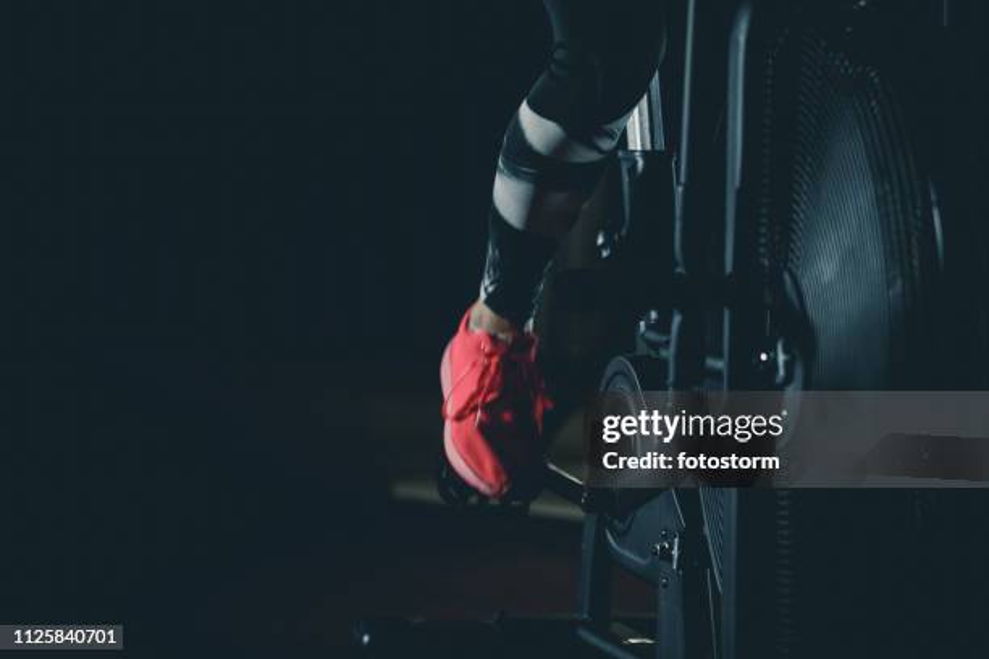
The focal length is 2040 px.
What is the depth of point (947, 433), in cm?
201.4
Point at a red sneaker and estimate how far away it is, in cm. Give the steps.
Position in the image: (492, 409)
Edges: (469, 310), (500, 495)
Apparent size = √((500 - 469)² + (495 - 310)²) = 188 px
True size ≈ 22.5 cm
Depth = focal length × true size / apparent size = 2040 × 22.5 / 188 = 244.1 cm
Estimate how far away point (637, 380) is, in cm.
244.9
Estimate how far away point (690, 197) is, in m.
2.149
